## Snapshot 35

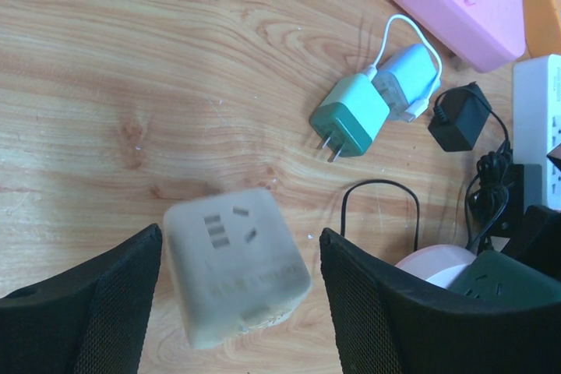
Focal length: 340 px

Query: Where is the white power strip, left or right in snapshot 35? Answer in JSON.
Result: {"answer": "right"}
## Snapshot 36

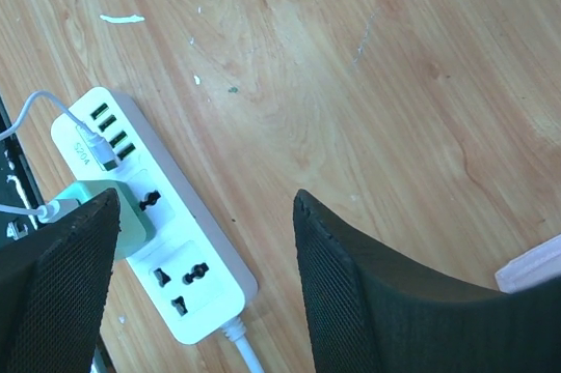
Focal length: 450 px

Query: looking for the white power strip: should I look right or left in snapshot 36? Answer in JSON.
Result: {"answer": "left"}
